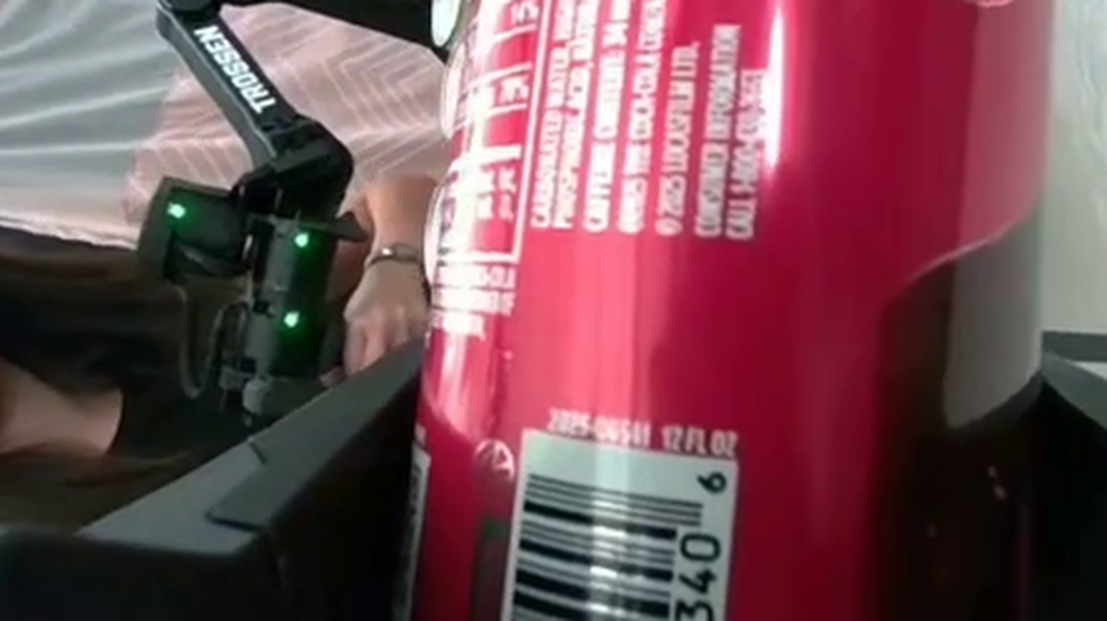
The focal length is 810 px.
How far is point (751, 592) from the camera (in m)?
0.071
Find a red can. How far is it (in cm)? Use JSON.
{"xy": [734, 362], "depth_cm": 7.3}
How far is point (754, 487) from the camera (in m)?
0.072
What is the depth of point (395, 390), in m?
0.086
